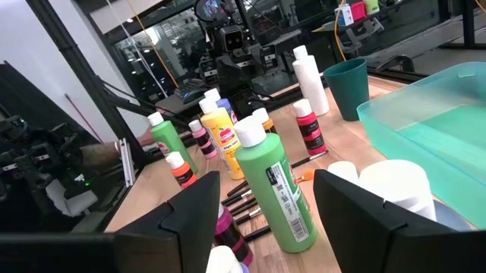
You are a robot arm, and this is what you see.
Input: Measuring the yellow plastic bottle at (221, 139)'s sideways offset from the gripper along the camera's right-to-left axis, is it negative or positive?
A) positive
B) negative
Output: A
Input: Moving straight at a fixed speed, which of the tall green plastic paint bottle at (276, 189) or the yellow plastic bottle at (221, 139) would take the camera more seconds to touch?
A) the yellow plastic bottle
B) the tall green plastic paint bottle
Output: A
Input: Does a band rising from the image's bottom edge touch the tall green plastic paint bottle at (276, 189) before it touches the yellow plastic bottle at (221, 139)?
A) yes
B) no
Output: A
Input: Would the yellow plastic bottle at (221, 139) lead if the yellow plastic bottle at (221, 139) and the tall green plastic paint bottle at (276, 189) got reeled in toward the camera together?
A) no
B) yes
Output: A
